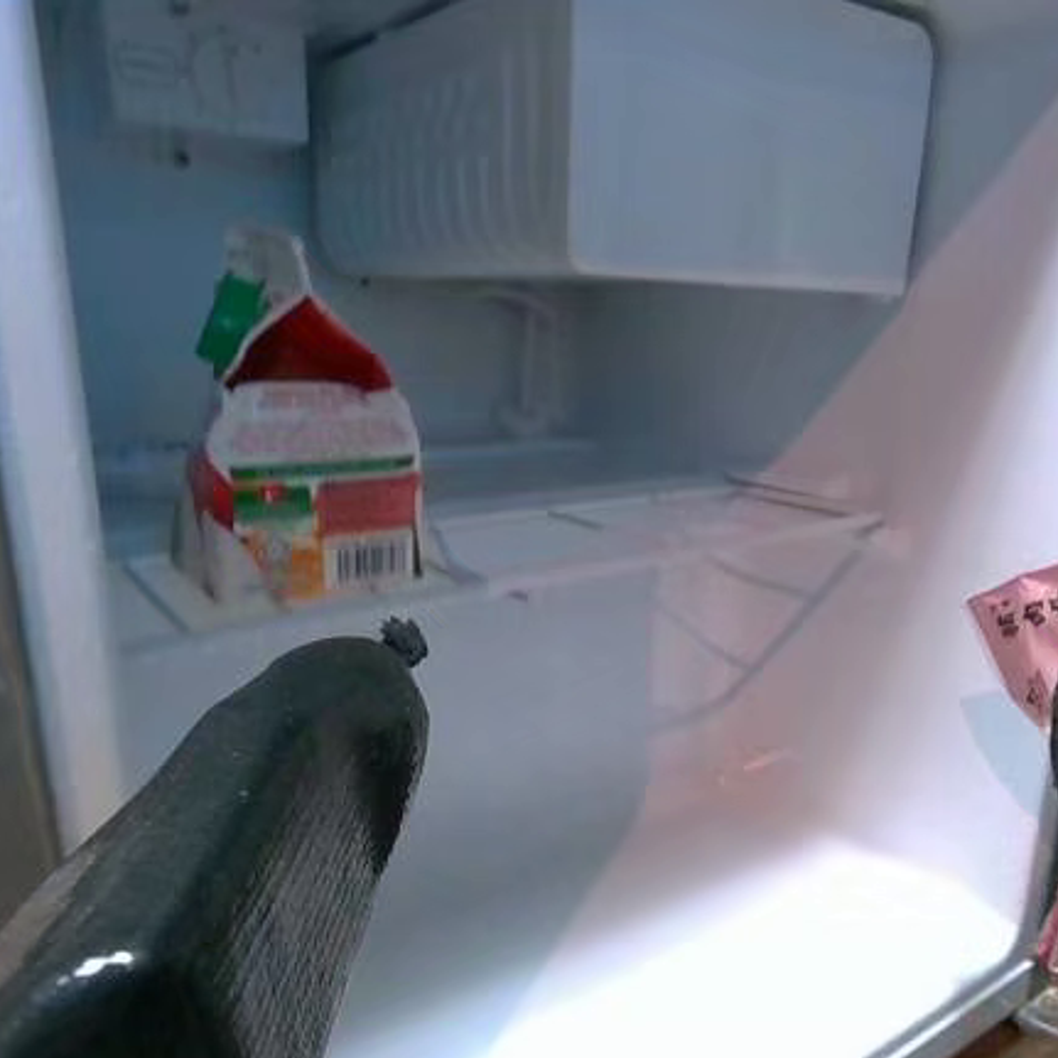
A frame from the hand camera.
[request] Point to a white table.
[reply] There isn't a white table in this view.
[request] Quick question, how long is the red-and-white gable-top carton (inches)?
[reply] The longest side of the red-and-white gable-top carton is approximately 4.4 inches.
